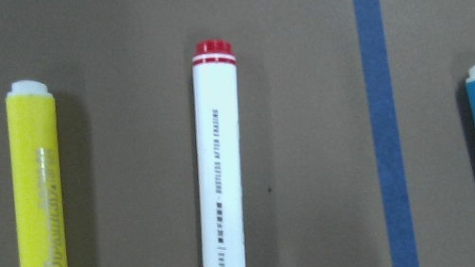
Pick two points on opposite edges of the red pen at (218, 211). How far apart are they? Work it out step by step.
Physical size ≈ 1.5 cm
Edges: (200, 212), (242, 210)
Size in pixels = √((242 - 200)² + (212 - 210)²) = 42 px
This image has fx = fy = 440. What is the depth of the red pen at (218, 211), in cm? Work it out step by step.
Distance from the camera = focal length · physical size / size in pixels = 440 · 1.5 / 42 = 15.7 cm
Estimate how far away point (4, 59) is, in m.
0.166
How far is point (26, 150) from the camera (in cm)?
15.1
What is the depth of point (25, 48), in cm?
16.6
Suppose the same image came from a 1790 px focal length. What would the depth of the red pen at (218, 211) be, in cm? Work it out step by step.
Distance from the camera = focal length · physical size / size in pixels = 1790 · 1.5 / 42 = 63.9 cm
